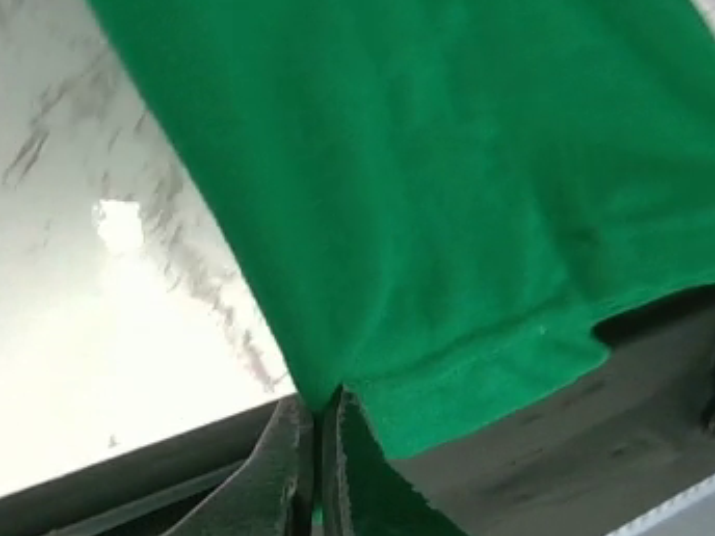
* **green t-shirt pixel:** [418, 123]
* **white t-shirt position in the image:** Not visible
